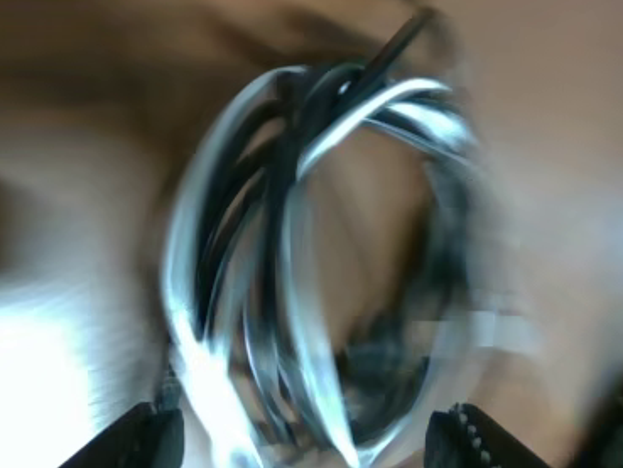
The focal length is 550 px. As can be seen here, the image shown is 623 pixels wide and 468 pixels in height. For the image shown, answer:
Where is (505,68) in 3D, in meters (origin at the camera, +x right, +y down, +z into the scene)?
(0.079, -0.067, 0.224)

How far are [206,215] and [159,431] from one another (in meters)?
0.05

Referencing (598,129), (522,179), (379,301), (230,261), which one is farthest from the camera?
(598,129)

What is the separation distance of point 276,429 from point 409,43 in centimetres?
12.7

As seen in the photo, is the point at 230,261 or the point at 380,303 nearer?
the point at 230,261

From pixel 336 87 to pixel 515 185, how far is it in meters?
0.14

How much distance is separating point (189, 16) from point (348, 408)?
135 mm

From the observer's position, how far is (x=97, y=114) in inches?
4.56

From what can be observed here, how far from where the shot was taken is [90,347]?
12.8cm

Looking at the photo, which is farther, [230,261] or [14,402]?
[230,261]

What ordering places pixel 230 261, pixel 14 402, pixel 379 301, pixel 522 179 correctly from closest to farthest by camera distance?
1. pixel 14 402
2. pixel 230 261
3. pixel 379 301
4. pixel 522 179

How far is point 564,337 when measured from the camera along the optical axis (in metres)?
0.36

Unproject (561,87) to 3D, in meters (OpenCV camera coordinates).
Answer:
(0.120, -0.071, 0.265)

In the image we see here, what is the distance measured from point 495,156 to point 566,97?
66mm

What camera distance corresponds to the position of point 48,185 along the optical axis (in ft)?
0.37

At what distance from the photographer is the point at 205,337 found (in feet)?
0.45

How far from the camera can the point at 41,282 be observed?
0.12 meters

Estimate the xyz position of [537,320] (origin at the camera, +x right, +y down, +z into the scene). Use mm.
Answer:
(132, 50, 319)

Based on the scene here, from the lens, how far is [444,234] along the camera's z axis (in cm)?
21.4

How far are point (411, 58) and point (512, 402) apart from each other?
0.756 feet

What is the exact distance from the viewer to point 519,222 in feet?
0.89

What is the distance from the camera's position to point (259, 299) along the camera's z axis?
15.1 cm

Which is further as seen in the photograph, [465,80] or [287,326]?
[465,80]
